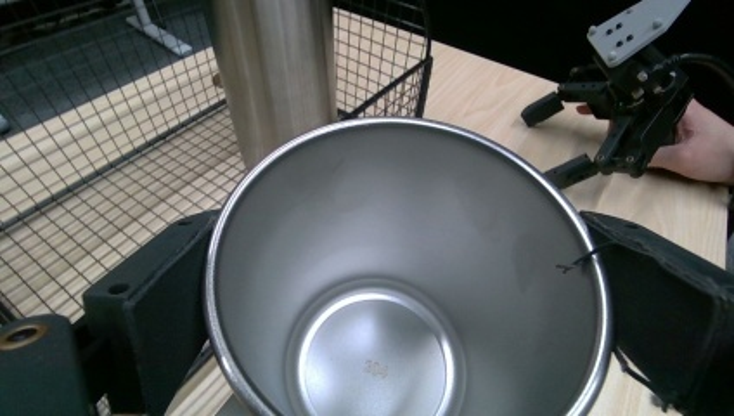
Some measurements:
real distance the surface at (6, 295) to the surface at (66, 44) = 1.917 m
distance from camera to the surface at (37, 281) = 0.263 m
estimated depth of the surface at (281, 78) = 0.251 m
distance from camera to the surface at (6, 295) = 0.256 m
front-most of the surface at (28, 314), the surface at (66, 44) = The surface at (28, 314)
